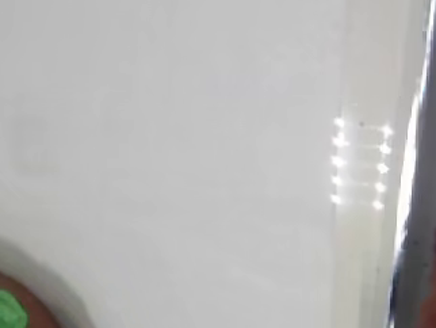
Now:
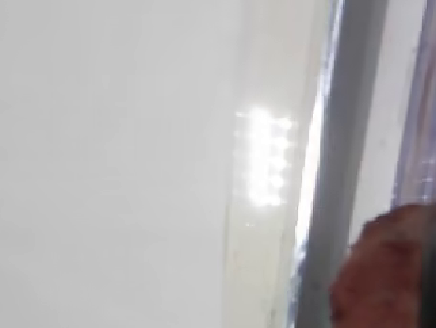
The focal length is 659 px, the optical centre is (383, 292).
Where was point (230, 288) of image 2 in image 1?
[339, 244]
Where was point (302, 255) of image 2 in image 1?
[405, 213]
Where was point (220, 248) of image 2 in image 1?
[330, 209]
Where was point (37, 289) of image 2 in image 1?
[174, 248]
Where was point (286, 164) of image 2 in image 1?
[389, 131]
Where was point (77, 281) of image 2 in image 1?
[208, 240]
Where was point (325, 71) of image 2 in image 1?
[425, 44]
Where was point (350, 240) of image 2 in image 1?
out of view
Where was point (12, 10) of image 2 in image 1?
[154, 4]
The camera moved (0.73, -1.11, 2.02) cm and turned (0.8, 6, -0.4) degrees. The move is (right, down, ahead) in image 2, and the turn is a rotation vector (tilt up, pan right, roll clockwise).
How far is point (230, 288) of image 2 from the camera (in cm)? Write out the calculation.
In image 1: (339, 244)
Lens distortion: small
Without the rotation = (339, 244) rotated by (-0.8, -6, 0.4) degrees = (269, 252)
Parallax in x = 269 - 230 = 39 px
Pixels from centre = 269 - 383 = -114 px
Depth = (focal length * move right - pixels from centre * move ahead) / parallax = (659 * 0.73 - (-114) * 2.02) / 39 = (481.07 - (-230.28)) / 39 = 711.35 / 39 = 18.2 cm
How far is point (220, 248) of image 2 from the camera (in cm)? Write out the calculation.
In image 1: (330, 209)
Lens distortion: small
Without the rotation = (330, 209) rotated by (-0.8, -6, 0.4) degrees = (260, 217)
Parallax in x = 260 - 220 = 40 px
Pixels from centre = 260 - 383 = -123 px
Depth = (focal length * move right - pixels from centre * move ahead) / parallax = (659 * 0.73 - (-123) * 2.02) / 40 = (481.07 - (-248.46)) / 40 = 729.53 / 40 = 18.2 cm
